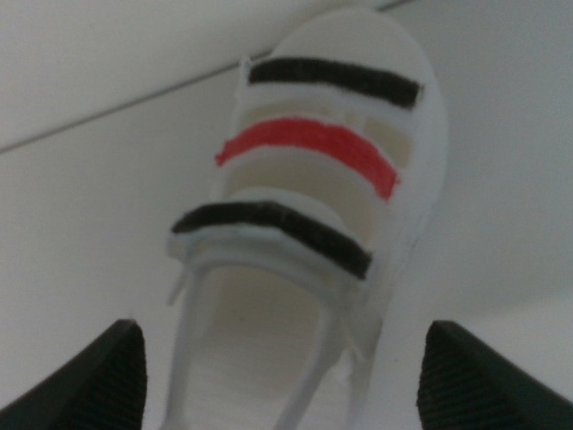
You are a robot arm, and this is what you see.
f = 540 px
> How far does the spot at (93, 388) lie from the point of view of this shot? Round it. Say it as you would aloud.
nine centimetres
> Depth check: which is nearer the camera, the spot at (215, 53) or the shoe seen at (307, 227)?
the shoe seen at (307, 227)
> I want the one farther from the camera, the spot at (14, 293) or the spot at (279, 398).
the spot at (14, 293)
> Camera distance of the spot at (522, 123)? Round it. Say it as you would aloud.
fifteen centimetres
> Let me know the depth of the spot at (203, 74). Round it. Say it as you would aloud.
seventeen centimetres
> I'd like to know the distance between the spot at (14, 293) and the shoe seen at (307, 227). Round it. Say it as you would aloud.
eleven centimetres
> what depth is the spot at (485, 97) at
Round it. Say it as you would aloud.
fifteen centimetres
